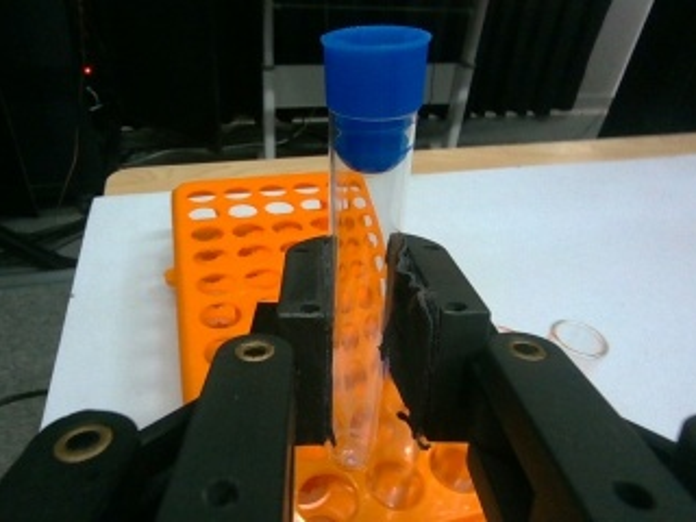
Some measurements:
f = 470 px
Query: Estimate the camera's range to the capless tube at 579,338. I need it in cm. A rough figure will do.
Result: 14 cm
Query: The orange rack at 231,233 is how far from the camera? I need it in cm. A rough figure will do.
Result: 26 cm
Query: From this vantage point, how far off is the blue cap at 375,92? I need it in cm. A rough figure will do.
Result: 6 cm
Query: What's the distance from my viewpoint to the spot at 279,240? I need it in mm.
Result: 261 mm
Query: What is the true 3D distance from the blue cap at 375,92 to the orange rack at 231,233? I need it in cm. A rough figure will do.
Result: 21 cm
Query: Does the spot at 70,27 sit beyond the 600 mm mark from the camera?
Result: yep
